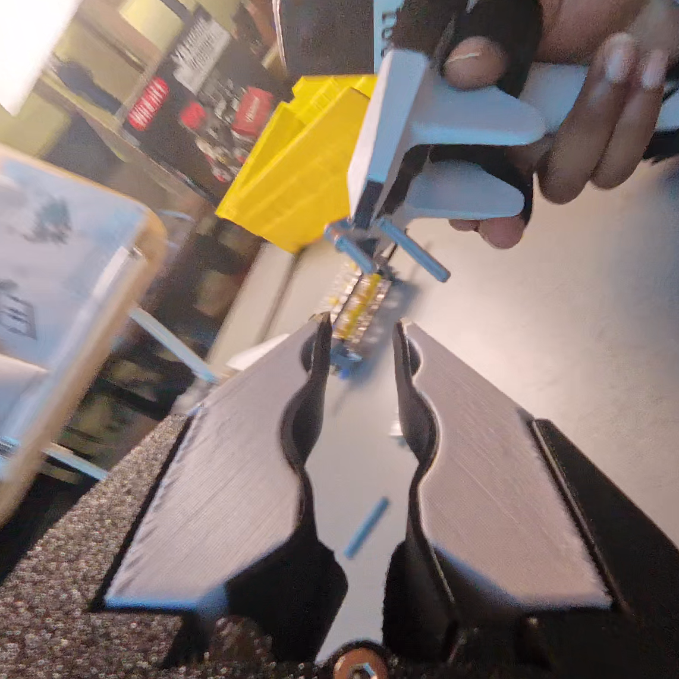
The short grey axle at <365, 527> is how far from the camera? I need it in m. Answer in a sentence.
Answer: Seen from the camera, the short grey axle at <365, 527> lies at a depth of 0.257 m.
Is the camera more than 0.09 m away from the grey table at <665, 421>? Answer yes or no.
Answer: Yes.
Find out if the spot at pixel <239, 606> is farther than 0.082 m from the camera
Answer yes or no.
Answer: No.
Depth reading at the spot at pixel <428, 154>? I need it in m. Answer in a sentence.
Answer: Seen from the camera, the spot at pixel <428, 154> lies at a depth of 0.207 m.
